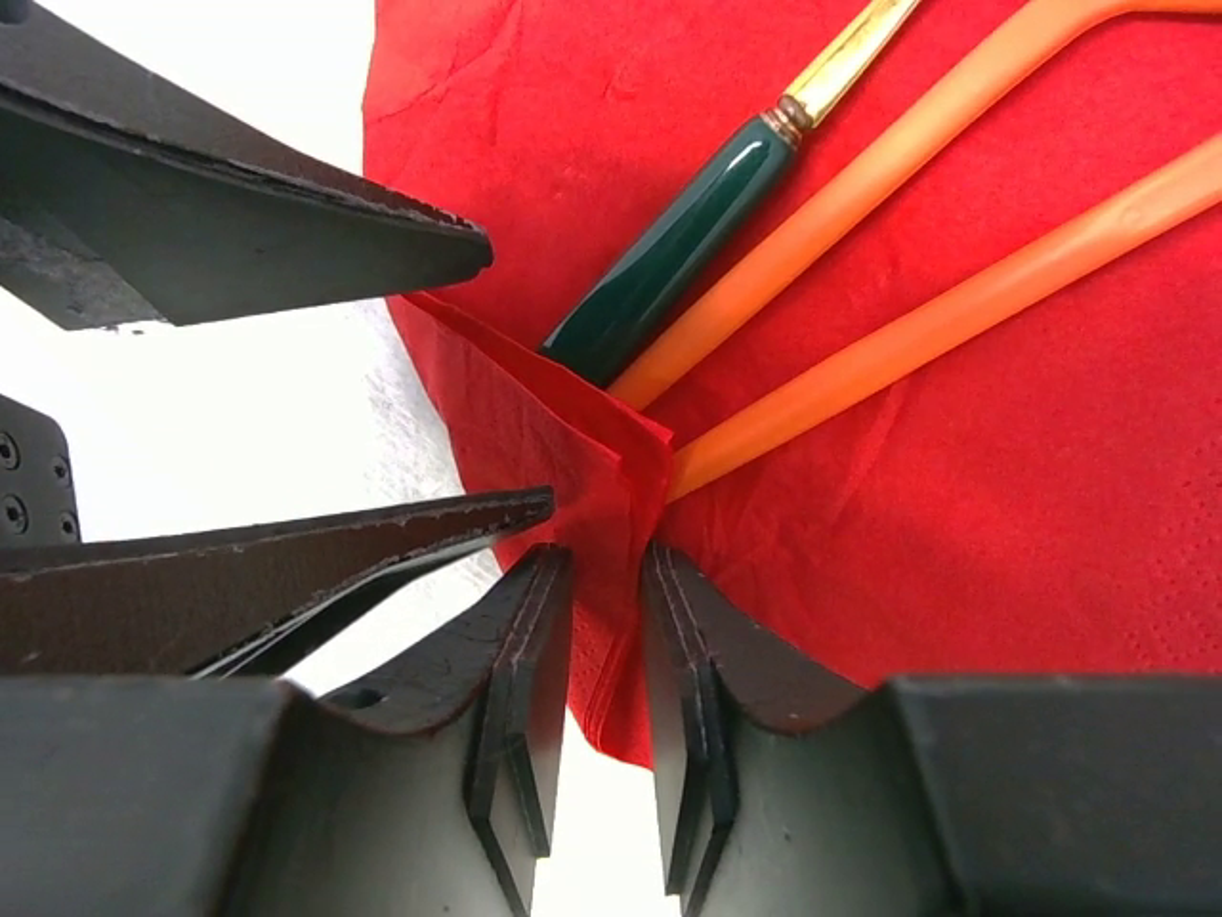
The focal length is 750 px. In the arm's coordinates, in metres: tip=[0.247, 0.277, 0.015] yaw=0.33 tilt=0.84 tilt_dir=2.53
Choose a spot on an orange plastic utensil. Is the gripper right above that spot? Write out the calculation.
Orange plastic utensil: at (1186, 186)
Where the gripper would land: (592, 550)
Offset right in the image ≈ 0.086 m
Offset up in the image ≈ 0.063 m
Image right, in the arm's axes = (cos(yaw), sin(yaw)) = (cos(0.33), sin(0.33)) = (0.946, 0.324)
Image up, in the arm's axes = (-sin(yaw), cos(yaw)) = (-0.324, 0.946)
Move = offset right × image right + offset up × image up = 0.086 × (0.946, 0.324) + 0.063 × (-0.324, 0.946) = (0.061, 0.087) m
Goal = tip + move = (0.247, 0.277) + (0.061, 0.087) = (0.308, 0.364) m
Length of the move = √(0.061² + 0.087²) = 0.106 m
Lined up (within 0.02 m)? 0.106 ≥ 0.02, so no
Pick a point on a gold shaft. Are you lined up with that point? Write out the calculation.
Gold shaft: at (846, 58)
Where the gripper would land: (592, 550)
Offset right in the image ≈ 0.043 m
Offset up in the image ≈ 0.085 m
Image right, in the arm's axes = (cos(yaw), sin(yaw)) = (cos(0.33), sin(0.33)) = (0.946, 0.324)
Image up, in the arm's axes = (-sin(yaw), cos(yaw)) = (-0.324, 0.946)
Move = offset right × image right + offset up × image up = 0.043 × (0.946, 0.324) + 0.085 × (-0.324, 0.946) = (0.013, 0.094) m
Goal = tip + move = (0.247, 0.277) + (0.013, 0.094) = (0.260, 0.371) m
Length of the move = √(0.013² + 0.094²) = 0.095 m
Lined up (within 0.02 m)? 0.095 ≥ 0.02, so no
